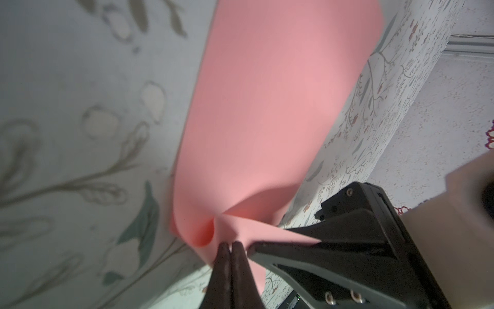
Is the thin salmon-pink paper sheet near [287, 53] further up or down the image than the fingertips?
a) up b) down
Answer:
a)
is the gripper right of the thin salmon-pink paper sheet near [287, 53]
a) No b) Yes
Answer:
a)
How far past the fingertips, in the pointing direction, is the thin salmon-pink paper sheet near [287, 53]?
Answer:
1.0 centimeters.
